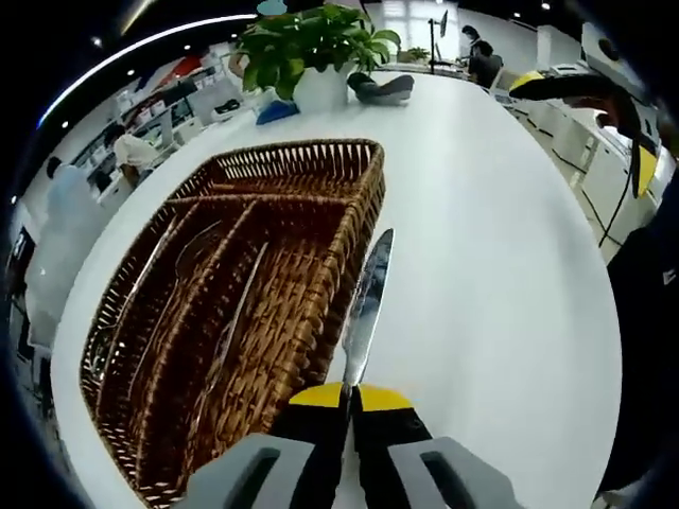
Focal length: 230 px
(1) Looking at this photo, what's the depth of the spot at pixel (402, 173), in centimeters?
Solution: About 23.5 centimeters from the camera.
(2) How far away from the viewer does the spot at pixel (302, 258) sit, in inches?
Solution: It's about 6.8 inches away.
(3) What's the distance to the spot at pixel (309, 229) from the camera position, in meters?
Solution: 0.170 meters from the camera.
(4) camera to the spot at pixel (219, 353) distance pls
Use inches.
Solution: The camera is 5.3 inches from the spot at pixel (219, 353).
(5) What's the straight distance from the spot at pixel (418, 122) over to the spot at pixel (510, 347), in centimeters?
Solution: Best guess: 39.7 centimeters.
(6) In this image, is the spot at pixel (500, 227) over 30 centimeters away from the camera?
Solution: No
